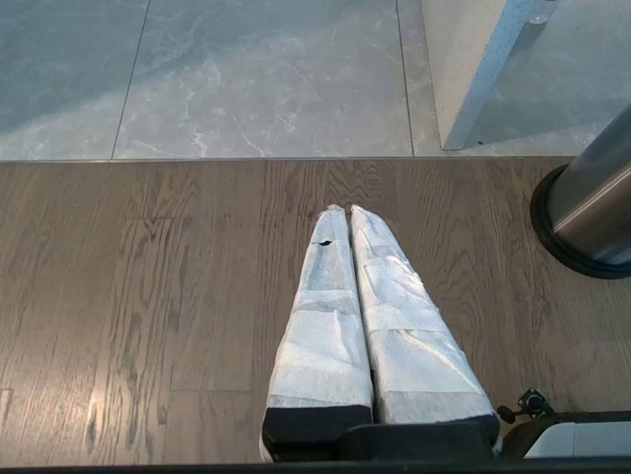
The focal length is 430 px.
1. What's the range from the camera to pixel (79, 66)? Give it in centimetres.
96.8
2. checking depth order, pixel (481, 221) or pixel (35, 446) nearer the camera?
pixel (35, 446)
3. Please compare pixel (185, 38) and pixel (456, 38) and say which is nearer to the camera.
pixel (456, 38)
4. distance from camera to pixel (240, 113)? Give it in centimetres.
90.6
